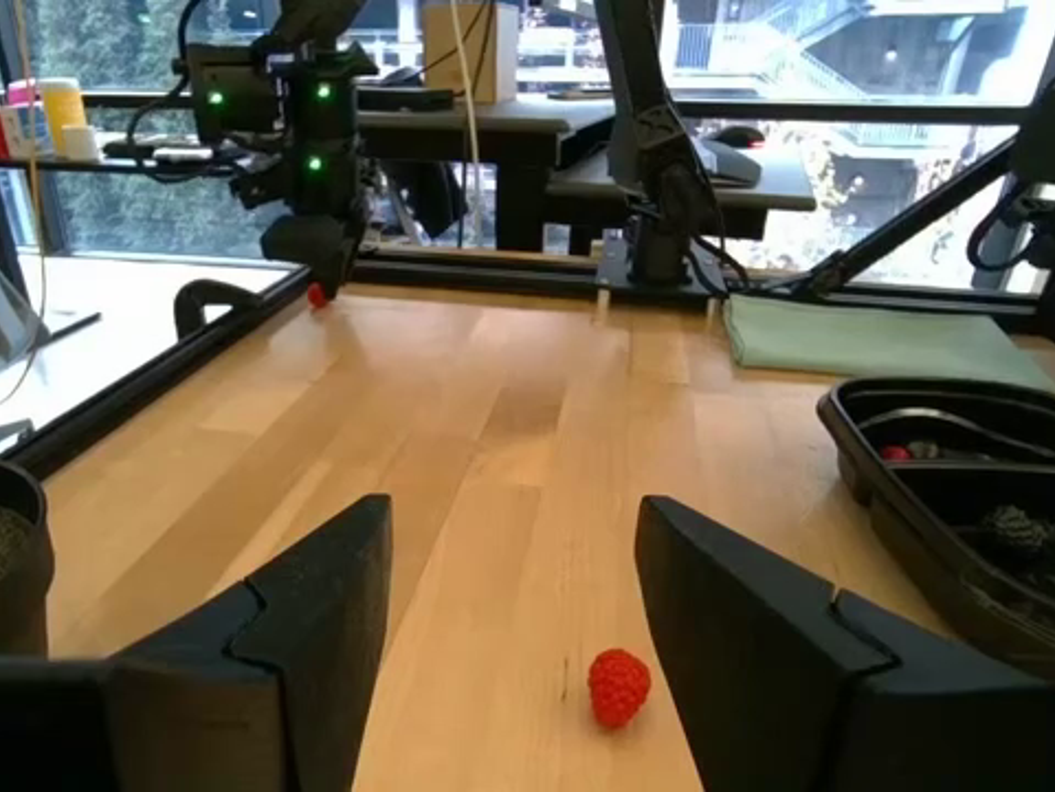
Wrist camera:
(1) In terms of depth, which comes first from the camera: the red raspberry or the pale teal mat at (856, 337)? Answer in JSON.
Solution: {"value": "red raspberry"}
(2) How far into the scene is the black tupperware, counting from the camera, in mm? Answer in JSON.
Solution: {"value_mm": 364}
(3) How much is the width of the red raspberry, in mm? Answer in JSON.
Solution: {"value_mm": 23}
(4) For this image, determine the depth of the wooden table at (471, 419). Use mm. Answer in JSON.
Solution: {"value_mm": 525}
